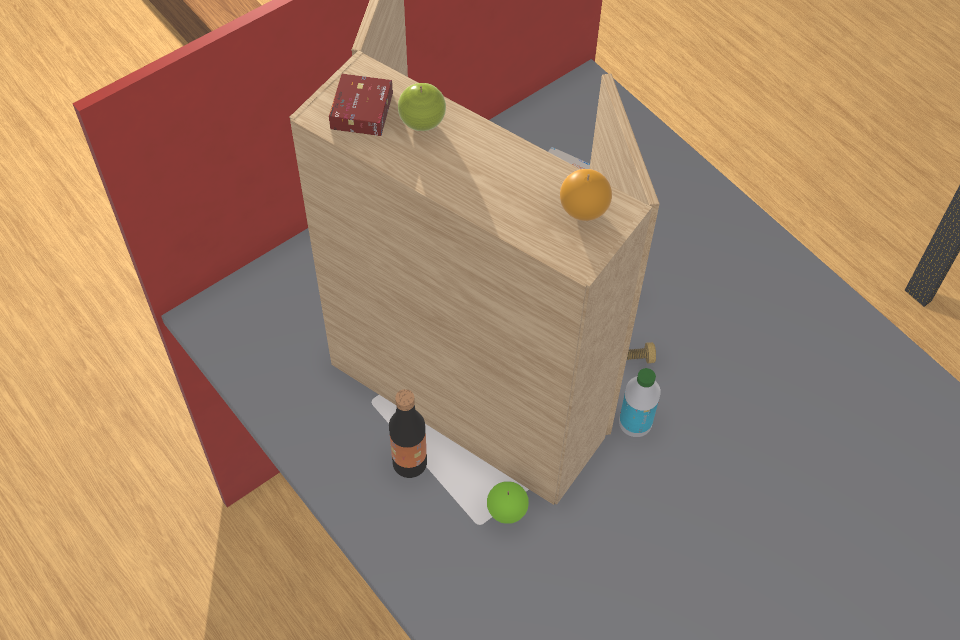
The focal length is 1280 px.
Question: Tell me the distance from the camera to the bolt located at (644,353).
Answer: approx. 7.6 feet

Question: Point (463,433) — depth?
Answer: approx. 7.2 feet

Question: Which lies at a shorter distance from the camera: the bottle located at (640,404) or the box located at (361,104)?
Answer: the box

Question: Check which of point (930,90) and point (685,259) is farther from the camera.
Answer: point (930,90)

